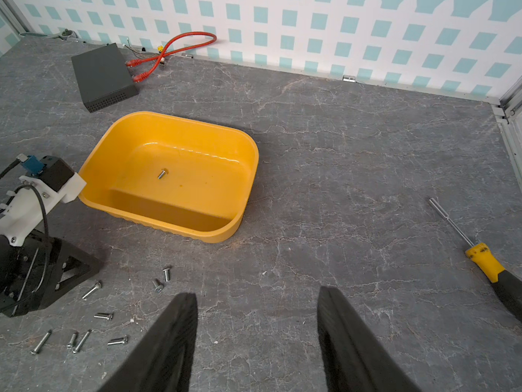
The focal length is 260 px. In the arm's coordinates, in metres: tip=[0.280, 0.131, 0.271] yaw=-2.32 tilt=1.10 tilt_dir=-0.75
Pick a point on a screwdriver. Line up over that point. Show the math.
Screwdriver: pixel (519, 299)
Spot straight below the gripper: (260, 349)
Gap right in the picture ≈ 0.314 m
Gap up in the picture ≈ 0.047 m
Picture right, in the arm's axes = (cos(yaw), sin(yaw)) = (cos(-2.32), sin(-2.32)) = (-0.681, -0.732)
Picture up, in the arm's axes = (-sin(yaw), cos(yaw)) = (0.732, -0.681)
Move = gap right * picture right + gap up * picture up = 0.314 * (-0.681, -0.732) + 0.047 * (0.732, -0.681) = (-0.179, -0.262) m
Target = tip + move = (0.280, 0.131) + (-0.179, -0.262) = (0.101, -0.131) m
Length of the move = sqrt((-0.179)^2 + (-0.262)^2) = 0.317 m
Lined up before the move (within 0.02 m)? 0.317 >= 0.02, so no
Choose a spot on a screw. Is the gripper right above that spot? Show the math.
Screw: pixel (36, 351)
Spot straight below the gripper: (260, 349)
Gap right in the picture ≈ -0.268 m
Gap up in the picture ≈ -0.004 m
Picture right, in the arm's axes = (cos(yaw), sin(yaw)) = (cos(-2.32), sin(-2.32)) = (-0.681, -0.732)
Picture up, in the arm's axes = (-sin(yaw), cos(yaw)) = (0.732, -0.681)
Move = gap right * picture right + gap up * picture up = -0.268 * (-0.681, -0.732) + (-0.004) * (0.732, -0.681) = (0.180, 0.199) m
Target = tip + move = (0.280, 0.131) + (0.180, 0.199) = (0.460, 0.330) m
Length of the move = sqrt(0.180^2 + 0.199^2) = 0.268 m
Lined up (within 0.02 m)? 0.268 >= 0.02, so no
